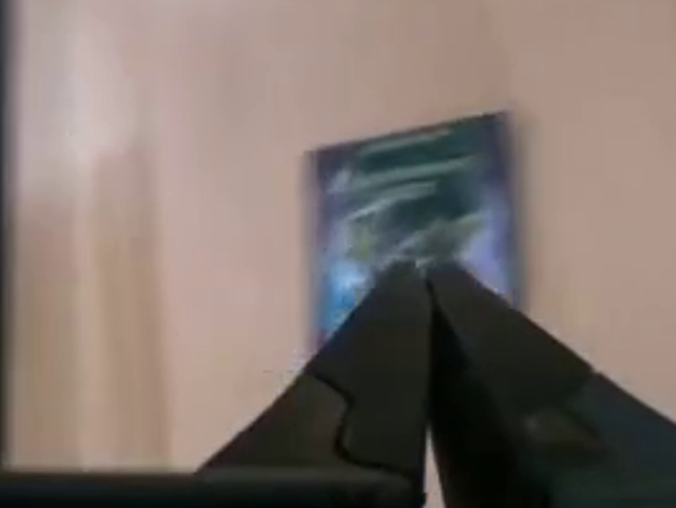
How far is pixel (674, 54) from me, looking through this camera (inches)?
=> approximately 7.7in
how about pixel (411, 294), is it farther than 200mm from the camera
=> no
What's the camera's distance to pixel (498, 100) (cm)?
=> approximately 22.3cm
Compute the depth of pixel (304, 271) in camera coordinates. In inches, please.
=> approximately 9.9in
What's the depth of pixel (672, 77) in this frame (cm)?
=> approximately 19.5cm
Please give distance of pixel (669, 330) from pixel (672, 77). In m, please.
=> approximately 0.060m
